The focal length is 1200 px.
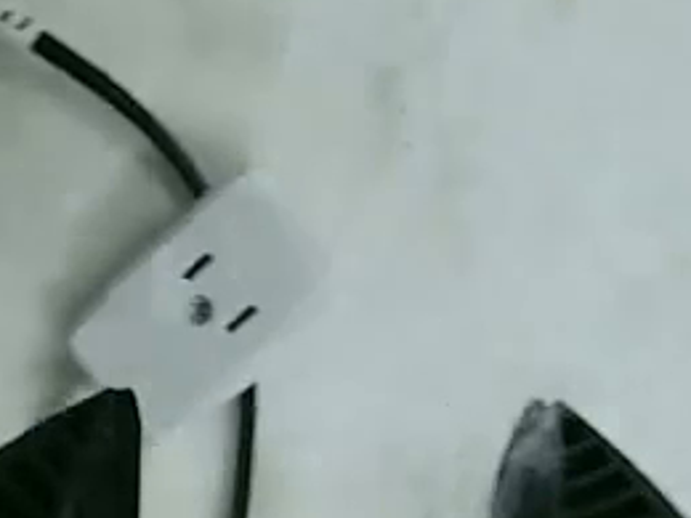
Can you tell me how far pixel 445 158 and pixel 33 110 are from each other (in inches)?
3.18

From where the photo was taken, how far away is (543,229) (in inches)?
9.36

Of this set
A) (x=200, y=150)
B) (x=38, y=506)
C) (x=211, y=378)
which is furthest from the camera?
(x=200, y=150)

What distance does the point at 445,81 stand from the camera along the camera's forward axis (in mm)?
238

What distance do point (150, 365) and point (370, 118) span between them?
0.067 meters

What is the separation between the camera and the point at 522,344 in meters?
0.236

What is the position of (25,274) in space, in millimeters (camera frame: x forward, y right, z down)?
(226, -62, 3)

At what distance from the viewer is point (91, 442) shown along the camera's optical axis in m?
0.126

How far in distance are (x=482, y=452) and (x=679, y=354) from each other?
0.042 m

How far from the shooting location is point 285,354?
0.757 feet

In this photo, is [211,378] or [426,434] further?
[426,434]

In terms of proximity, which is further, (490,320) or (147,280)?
(490,320)

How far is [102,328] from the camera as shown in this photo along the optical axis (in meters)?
0.209

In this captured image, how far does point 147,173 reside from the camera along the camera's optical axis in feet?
0.755

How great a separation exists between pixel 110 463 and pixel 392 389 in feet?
0.362

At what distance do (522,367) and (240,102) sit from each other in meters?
0.075

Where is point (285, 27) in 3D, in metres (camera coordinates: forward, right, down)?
(0.235, -0.012, -0.045)

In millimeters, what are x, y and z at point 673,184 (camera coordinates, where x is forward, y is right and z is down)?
(241, 63, -14)

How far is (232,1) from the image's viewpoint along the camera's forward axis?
0.770 ft

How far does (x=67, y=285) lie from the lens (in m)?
0.227

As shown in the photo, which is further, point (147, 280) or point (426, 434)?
point (426, 434)

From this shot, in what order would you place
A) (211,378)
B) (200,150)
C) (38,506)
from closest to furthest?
1. (38,506)
2. (211,378)
3. (200,150)

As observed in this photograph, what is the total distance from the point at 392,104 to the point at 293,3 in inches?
1.09
